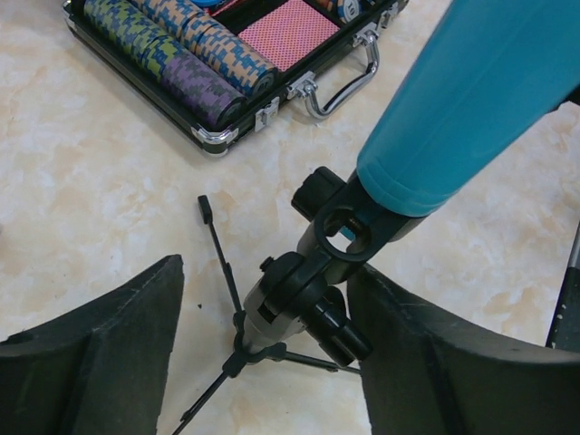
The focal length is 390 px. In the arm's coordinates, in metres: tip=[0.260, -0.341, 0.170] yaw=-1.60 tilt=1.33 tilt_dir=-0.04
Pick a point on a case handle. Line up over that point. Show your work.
Case handle: pixel (304, 88)
Going straight down, the gripper lands at: (247, 337)
Gap right in the picture: about 0.044 m
Gap up in the picture: about 0.206 m
Picture right, in the arm's axes = (cos(yaw), sin(yaw)) = (cos(-1.60), sin(-1.60)) = (-0.029, -1.000)
Picture up, in the arm's axes = (-sin(yaw), cos(yaw)) = (1.000, -0.029)
Move = gap right * picture right + gap up * picture up = 0.044 * (-0.029, -1.000) + 0.206 * (1.000, -0.029) = (0.205, -0.050) m
Goal = tip + move = (0.260, -0.341) + (0.205, -0.050) = (0.465, -0.391) m
Length of the move = sqrt(0.205^2 + (-0.050)^2) = 0.211 m
Lined up to begin with (within 0.02 m)? 0.211 >= 0.02, so no
